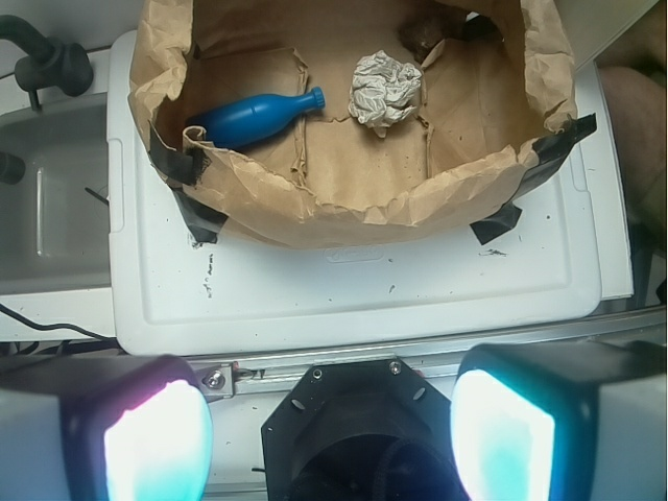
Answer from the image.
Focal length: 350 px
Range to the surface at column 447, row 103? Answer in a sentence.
From the lens, the surface at column 447, row 103 is about 291 millimeters away.

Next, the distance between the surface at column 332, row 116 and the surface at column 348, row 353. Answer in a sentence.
A string stretched from the surface at column 332, row 116 to the surface at column 348, row 353 would measure 203 millimeters.

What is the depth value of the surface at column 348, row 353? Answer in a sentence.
From where the picture was taken, the surface at column 348, row 353 is about 291 millimeters away.

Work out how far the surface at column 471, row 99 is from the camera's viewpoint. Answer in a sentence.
From the lens, the surface at column 471, row 99 is about 286 millimeters away.

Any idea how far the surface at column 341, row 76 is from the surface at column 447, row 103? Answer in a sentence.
The direct distance between the surface at column 341, row 76 and the surface at column 447, row 103 works out to 94 millimeters.

